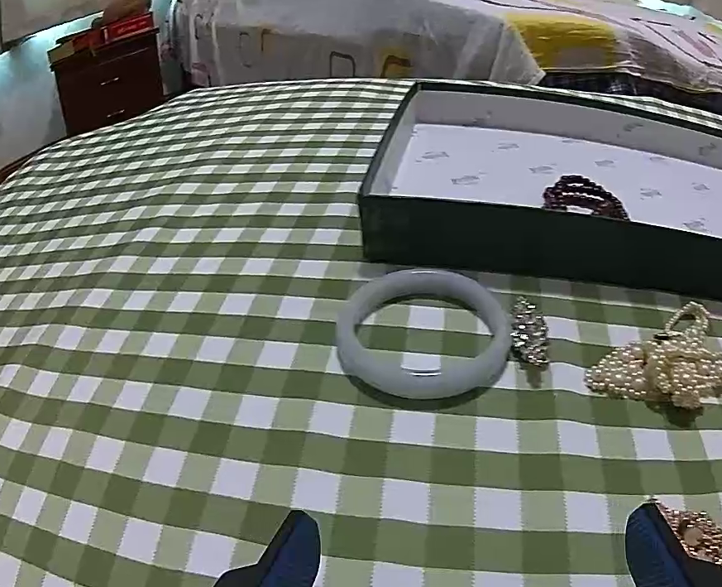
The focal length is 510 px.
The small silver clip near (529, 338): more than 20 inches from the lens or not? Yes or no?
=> No.
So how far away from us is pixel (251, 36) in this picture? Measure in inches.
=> 49.5 inches.
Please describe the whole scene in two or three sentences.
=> A surface covered with a green and white checked cloth holds a pale ring-shaped bangle, a sparkling silver-coloured ornament, a bundle of pearl-like beads and a pinkish-gold ornament. A dark green box with a white interior lies open behind them and contains a dark red beaded item. In the background are a small reddish-brown cabinet with drawers and what appears to be a bed with a patterned cover.
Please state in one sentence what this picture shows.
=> The picture shows several pieces of jewellery and an open box on a green and white checked cloth, with the dark tips of a gripper at the bottom edge.
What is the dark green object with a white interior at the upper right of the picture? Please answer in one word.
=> Box
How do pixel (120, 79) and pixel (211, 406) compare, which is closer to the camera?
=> Pixel (211, 406).
